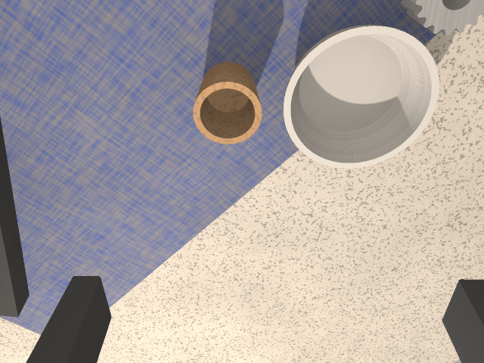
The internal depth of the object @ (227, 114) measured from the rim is 0.026 meters.
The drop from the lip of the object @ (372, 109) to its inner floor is 0.022 meters.
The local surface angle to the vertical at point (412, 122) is 13 deg.
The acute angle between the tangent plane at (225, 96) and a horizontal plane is 0 deg.
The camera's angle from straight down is 36 deg.
